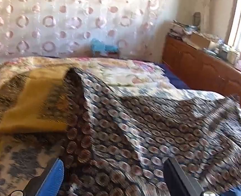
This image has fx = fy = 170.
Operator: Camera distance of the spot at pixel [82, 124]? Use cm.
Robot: 24.3 cm
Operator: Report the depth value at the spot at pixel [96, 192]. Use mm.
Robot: 184 mm
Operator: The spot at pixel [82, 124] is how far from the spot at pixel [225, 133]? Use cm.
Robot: 31.4 cm
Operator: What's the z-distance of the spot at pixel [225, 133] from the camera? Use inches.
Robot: 13.2 in
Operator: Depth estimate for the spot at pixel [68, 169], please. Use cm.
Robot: 20.2 cm
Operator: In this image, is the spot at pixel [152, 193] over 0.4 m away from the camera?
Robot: No
